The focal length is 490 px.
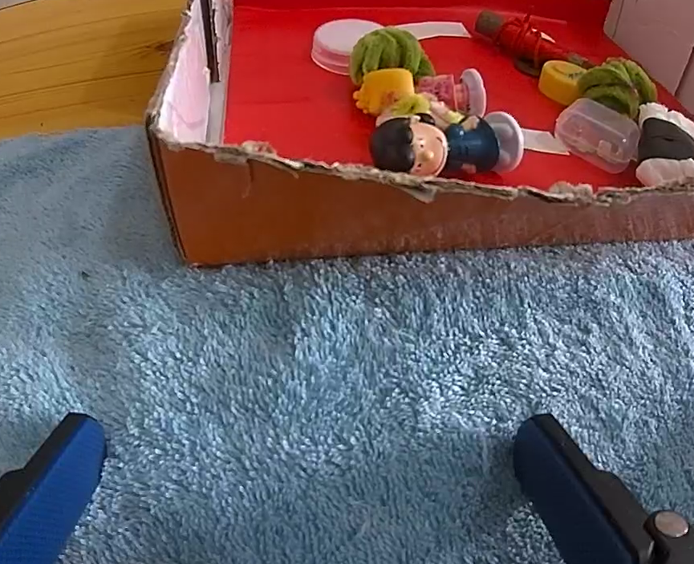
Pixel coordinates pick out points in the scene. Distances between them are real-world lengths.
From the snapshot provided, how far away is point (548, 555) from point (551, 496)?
19 mm

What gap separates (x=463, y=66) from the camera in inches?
8.86

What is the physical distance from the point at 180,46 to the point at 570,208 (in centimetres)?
11.7

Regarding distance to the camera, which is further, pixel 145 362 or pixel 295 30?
pixel 295 30

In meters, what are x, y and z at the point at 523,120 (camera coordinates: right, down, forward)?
(0.078, -0.069, 0.197)

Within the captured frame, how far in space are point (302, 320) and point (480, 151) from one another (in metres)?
0.08

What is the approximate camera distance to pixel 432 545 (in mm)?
95

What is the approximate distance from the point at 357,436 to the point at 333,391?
0.01 meters

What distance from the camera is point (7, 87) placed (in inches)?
8.52

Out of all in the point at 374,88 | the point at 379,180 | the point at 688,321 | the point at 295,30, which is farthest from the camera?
the point at 295,30

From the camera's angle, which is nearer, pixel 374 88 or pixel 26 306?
pixel 26 306

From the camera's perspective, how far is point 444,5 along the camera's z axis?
0.27m

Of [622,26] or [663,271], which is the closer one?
[663,271]

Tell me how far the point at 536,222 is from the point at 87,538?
0.13m

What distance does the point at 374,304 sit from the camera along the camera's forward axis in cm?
13.1

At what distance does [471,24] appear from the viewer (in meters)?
0.26

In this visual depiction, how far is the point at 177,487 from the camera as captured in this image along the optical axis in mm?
99

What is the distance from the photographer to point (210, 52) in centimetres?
19.7

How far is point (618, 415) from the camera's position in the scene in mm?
115

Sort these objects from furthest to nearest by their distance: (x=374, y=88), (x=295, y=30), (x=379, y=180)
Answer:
(x=295, y=30) → (x=374, y=88) → (x=379, y=180)

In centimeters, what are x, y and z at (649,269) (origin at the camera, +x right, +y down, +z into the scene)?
(10.2, -0.4, 14.3)

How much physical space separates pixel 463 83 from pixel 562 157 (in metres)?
0.05

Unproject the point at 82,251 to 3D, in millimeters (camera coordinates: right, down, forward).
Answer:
(-82, -9, 138)
